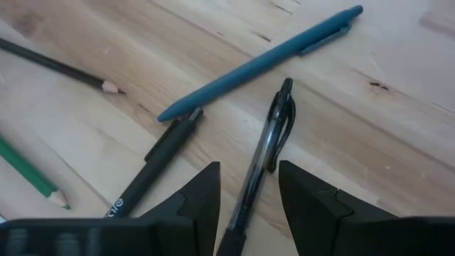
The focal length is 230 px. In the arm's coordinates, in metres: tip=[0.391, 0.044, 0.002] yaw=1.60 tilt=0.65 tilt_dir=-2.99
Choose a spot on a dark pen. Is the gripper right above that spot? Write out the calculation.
Dark pen: pixel (279, 124)
Spot straight below the gripper: (250, 171)
Error right in the image ≈ 0.016 m
Error up in the image ≈ 0.026 m
Image right, in the arm's axes = (cos(yaw), sin(yaw)) = (cos(1.60), sin(1.60)) = (-0.029, 1.000)
Image up, in the arm's axes = (-sin(yaw), cos(yaw)) = (-1.000, -0.029)
Move = error right * image right + error up * image up = 0.016 * (-0.029, 1.000) + 0.026 * (-1.000, -0.029) = (-0.026, 0.015) m
New position = tip + move = (0.391, 0.044) + (-0.026, 0.015) = (0.365, 0.059) m
Length of the move = sqrt((-0.026)^2 + 0.015^2) = 0.030 m
Lined up (within 0.02 m)? 0.030 >= 0.02, so no
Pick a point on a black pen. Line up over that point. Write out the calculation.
Black pen: pixel (175, 136)
Spot straight below the gripper: (250, 171)
Error right in the image ≈ -0.042 m
Error up in the image ≈ 0.019 m
Image right, in the arm's axes = (cos(yaw), sin(yaw)) = (cos(1.60), sin(1.60)) = (-0.029, 1.000)
Image up, in the arm's axes = (-sin(yaw), cos(yaw)) = (-1.000, -0.029)
Move = error right * image right + error up * image up = -0.042 * (-0.029, 1.000) + 0.019 * (-1.000, -0.029) = (-0.018, -0.043) m
New position = tip + move = (0.391, 0.044) + (-0.018, -0.043) = (0.373, 0.001) m
Length of the move = sqrt((-0.018)^2 + (-0.043)^2) = 0.047 m
Lined up before moving (within 0.02 m)? 0.047 >= 0.02, so no
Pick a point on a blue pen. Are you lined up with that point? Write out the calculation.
Blue pen: pixel (332, 28)
Spot straight below the gripper: (250, 171)
Error right in the image ≈ 0.053 m
Error up in the image ≈ 0.088 m
Image right, in the arm's axes = (cos(yaw), sin(yaw)) = (cos(1.60), sin(1.60)) = (-0.029, 1.000)
Image up, in the arm's axes = (-sin(yaw), cos(yaw)) = (-1.000, -0.029)
Move = error right * image right + error up * image up = 0.053 * (-0.029, 1.000) + 0.088 * (-1.000, -0.029) = (-0.090, 0.050) m
New position = tip + move = (0.391, 0.044) + (-0.090, 0.050) = (0.301, 0.094) m
Length of the move = sqrt((-0.090)^2 + 0.050^2) = 0.103 m
Lined up (within 0.02 m)? 0.103 >= 0.02, so no
